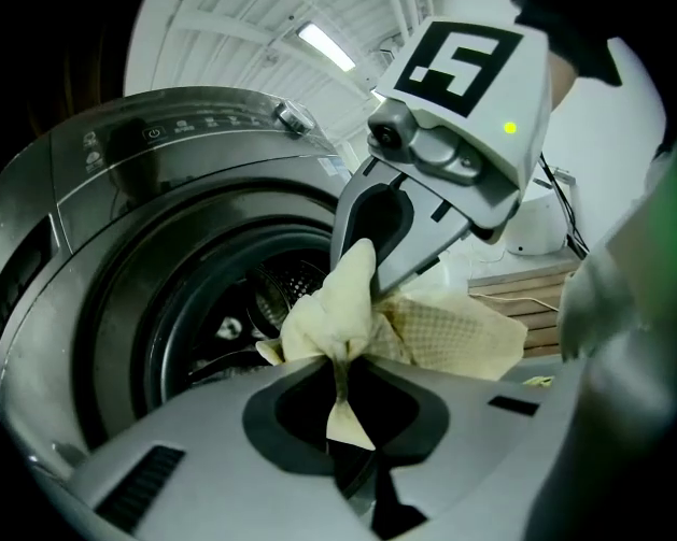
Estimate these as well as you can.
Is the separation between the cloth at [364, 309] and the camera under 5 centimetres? No
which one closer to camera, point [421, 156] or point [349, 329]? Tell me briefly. Point [421, 156], it seems.
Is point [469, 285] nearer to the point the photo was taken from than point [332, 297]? No
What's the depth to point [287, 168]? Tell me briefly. Somewhere near 16.0 centimetres.
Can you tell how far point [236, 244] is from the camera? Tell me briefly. Looks like 11.5 centimetres.
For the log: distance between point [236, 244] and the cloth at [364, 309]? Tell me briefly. Roughly 10.8 centimetres in a straight line.
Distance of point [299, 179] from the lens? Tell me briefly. 17.1 centimetres or so.
